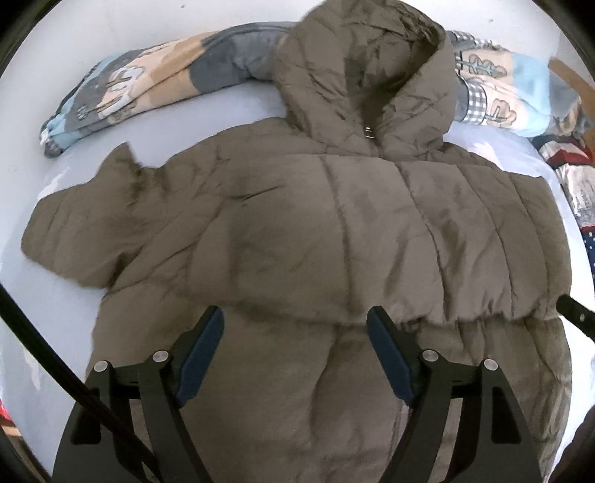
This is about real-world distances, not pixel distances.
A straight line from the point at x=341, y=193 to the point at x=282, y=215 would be 0.046 m long.
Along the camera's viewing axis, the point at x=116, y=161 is 0.182 m out.
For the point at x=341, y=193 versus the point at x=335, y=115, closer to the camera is the point at x=341, y=193.
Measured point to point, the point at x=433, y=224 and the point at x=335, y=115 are 0.163 m apart.
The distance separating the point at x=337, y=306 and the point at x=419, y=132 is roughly 0.234 m.
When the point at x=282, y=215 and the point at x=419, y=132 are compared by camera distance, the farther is the point at x=419, y=132.
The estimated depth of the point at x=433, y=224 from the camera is 0.152 m.
